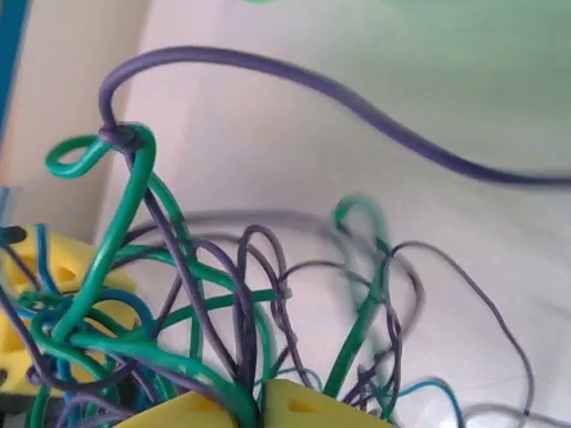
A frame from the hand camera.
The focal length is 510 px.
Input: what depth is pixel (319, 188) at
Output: 0.319 meters.
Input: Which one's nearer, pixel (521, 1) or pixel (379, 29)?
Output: Pixel (521, 1).
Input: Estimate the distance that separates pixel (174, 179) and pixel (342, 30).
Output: 0.226 meters.
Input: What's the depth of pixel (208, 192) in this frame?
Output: 0.427 meters.
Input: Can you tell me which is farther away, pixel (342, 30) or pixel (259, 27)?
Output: Pixel (259, 27).
